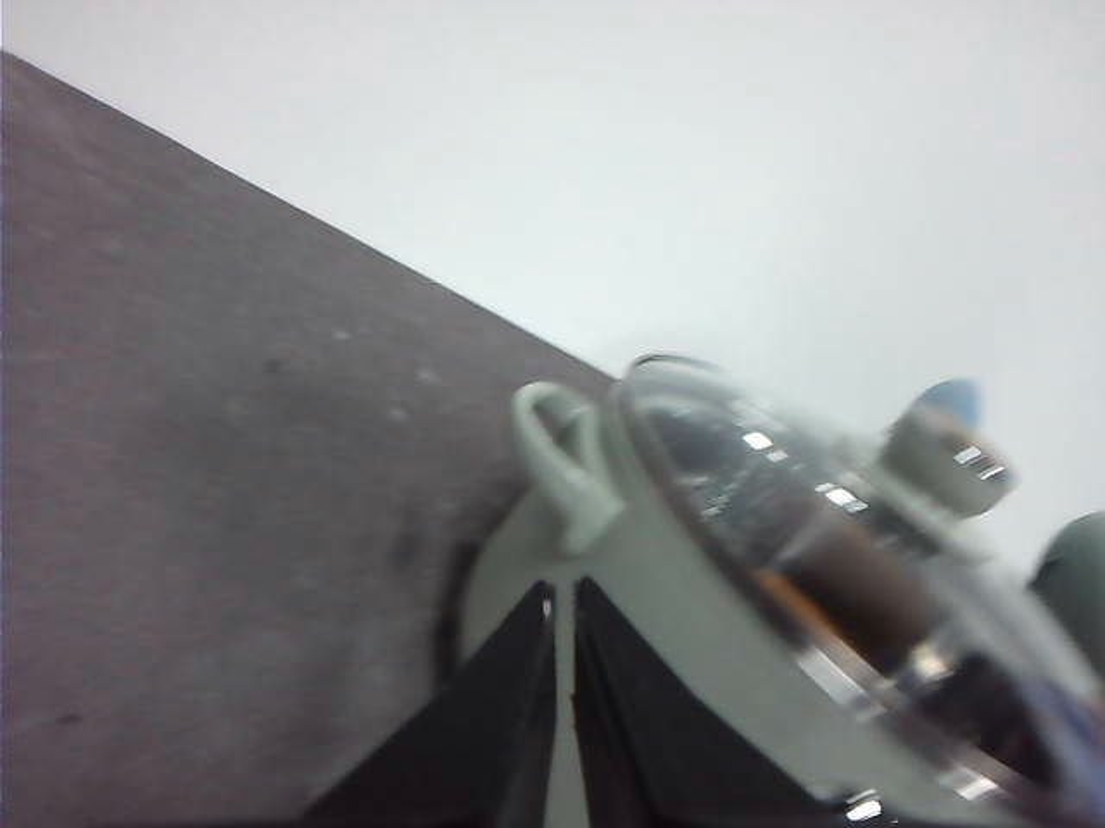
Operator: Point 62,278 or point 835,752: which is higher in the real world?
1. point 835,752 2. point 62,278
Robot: 1.
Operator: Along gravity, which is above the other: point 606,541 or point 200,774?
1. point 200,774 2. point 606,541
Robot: 2.
